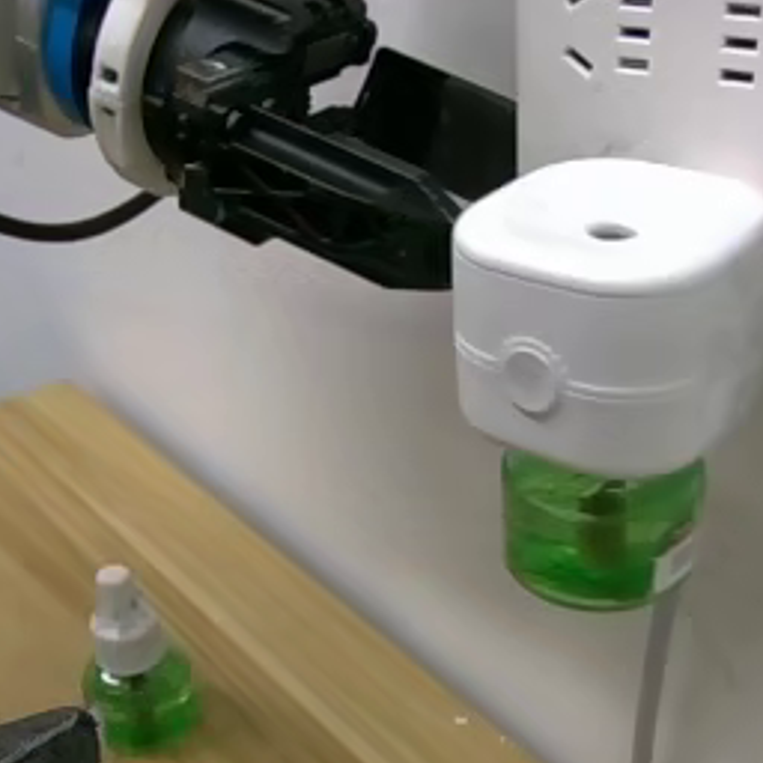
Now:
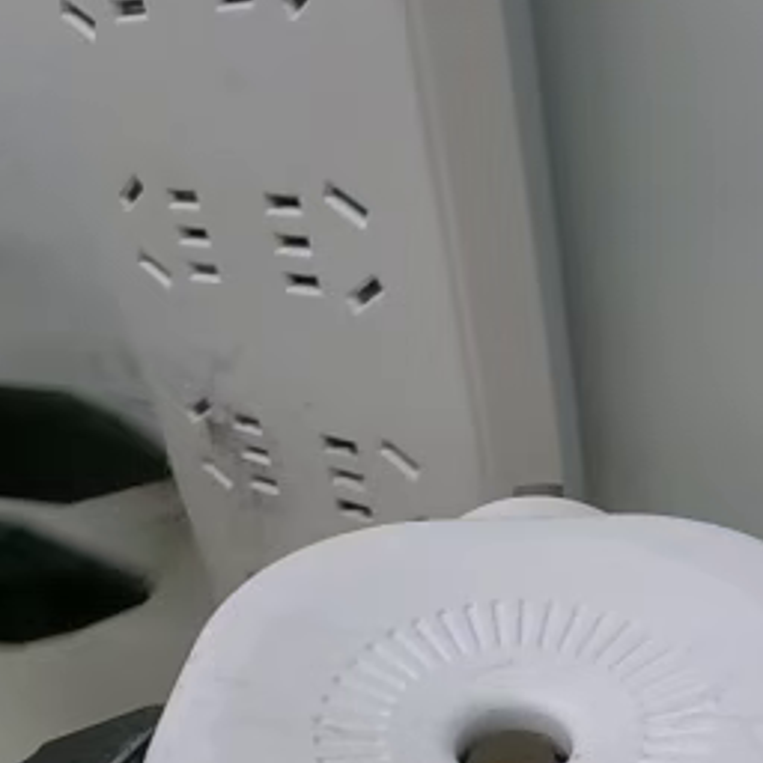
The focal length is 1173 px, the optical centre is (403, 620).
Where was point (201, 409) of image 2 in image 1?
hidden
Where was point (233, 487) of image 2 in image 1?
hidden
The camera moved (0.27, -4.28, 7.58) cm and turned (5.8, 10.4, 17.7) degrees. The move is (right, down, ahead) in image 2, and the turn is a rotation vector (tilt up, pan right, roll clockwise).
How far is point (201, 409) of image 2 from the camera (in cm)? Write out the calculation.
In image 1: hidden, so can't triangulate
Estimated depth: about 23.8 cm
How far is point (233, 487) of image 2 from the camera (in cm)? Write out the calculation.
In image 1: hidden, so can't triangulate
Estimated depth: about 24.4 cm
